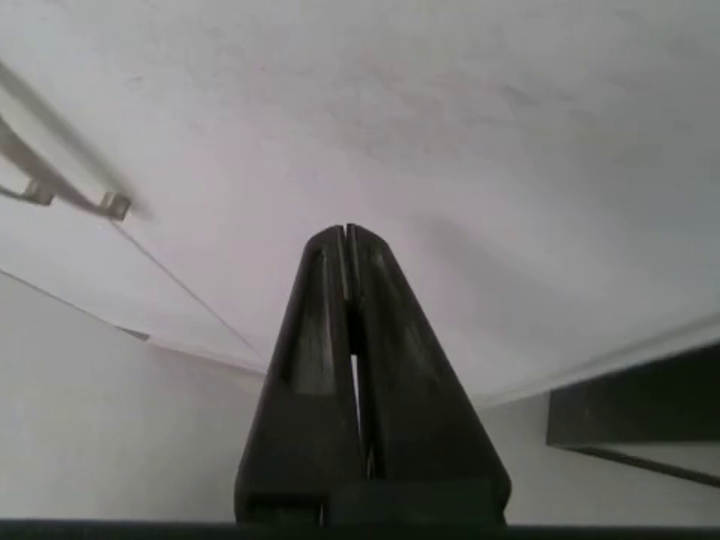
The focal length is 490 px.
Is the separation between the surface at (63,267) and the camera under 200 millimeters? Nope
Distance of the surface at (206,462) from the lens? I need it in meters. Approximately 0.864 meters.
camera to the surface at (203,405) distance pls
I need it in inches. The camera is 34.4 inches from the surface at (203,405).
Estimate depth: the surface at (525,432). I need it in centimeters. The surface at (525,432) sits about 84.2 centimeters away.
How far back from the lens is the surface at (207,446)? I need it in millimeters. Roughly 866 millimeters from the viewpoint.
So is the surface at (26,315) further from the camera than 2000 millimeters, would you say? Nope
